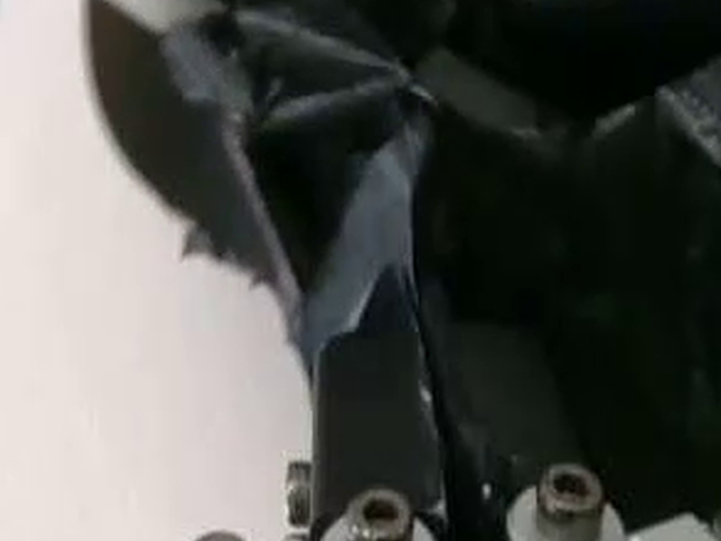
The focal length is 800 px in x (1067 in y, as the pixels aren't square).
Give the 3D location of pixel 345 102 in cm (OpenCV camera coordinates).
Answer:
(-0.3, -1.9, 12.3)

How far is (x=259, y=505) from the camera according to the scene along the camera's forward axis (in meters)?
0.251

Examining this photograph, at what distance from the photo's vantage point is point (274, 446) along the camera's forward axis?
0.784 ft

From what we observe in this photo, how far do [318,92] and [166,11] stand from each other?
0.026 metres

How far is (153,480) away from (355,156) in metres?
0.169

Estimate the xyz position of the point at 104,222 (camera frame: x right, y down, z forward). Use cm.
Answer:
(-7.5, -1.0, 23.0)

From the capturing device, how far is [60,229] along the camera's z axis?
237 millimetres

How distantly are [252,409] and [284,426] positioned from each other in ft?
0.035

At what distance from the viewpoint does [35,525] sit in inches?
11.75

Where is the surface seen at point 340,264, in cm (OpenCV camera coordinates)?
(-0.3, -0.1, 12.8)

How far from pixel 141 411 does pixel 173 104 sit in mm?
138

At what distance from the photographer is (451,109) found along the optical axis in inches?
4.94

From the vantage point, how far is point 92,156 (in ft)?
0.731

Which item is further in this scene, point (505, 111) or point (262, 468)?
point (262, 468)

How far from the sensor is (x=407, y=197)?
0.121m

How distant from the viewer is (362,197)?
12.5 cm

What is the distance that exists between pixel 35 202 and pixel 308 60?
0.145m

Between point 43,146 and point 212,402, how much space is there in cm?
7.5

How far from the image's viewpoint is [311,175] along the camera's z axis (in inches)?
5.06
